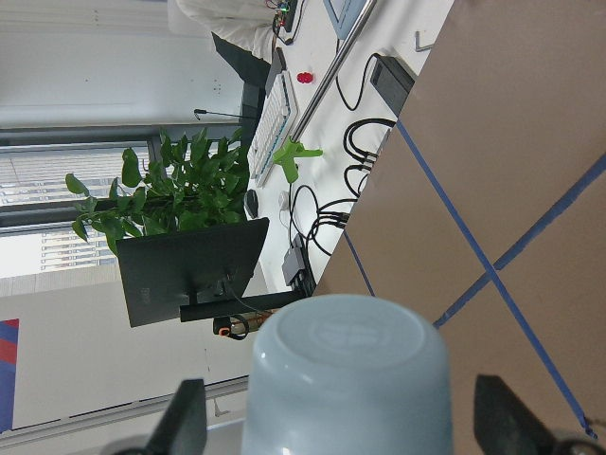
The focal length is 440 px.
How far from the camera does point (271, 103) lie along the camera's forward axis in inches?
47.36

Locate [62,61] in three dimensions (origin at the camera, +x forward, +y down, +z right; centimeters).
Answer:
(322.6, -122.3, -178.7)

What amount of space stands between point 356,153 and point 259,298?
1.808 feet

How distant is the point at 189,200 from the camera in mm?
2970

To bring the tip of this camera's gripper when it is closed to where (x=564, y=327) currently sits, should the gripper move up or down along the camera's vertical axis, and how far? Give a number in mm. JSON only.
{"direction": "down", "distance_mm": 30}

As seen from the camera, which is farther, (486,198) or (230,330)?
(230,330)

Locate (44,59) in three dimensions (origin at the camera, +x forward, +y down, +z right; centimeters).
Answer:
(318.0, -122.1, -189.4)

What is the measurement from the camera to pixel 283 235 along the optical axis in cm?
130.4

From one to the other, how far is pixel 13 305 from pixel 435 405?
2.781m

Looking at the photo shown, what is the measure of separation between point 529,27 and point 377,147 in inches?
14.48

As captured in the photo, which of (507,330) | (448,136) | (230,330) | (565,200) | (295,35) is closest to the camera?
(565,200)

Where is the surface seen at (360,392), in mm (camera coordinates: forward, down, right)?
(107, 40, 13)

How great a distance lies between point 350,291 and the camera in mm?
770

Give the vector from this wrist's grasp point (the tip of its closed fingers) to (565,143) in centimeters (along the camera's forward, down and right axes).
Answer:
(20.5, -12.7, 20.5)

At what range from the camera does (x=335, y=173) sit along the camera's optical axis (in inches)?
36.92

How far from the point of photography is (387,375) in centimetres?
10.9

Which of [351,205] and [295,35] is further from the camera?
[295,35]

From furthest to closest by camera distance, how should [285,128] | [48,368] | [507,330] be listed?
1. [48,368]
2. [285,128]
3. [507,330]

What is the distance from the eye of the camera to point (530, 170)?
1.314 ft

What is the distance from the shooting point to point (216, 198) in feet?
9.591

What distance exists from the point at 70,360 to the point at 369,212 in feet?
6.960

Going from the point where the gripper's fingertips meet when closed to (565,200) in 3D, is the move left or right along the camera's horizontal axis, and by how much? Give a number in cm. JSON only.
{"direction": "right", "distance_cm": 20.9}

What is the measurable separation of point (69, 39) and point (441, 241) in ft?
11.427

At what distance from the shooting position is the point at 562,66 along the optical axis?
1.178ft

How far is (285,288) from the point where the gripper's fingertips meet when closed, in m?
1.170

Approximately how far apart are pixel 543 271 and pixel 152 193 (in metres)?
2.839

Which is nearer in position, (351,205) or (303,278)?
(351,205)
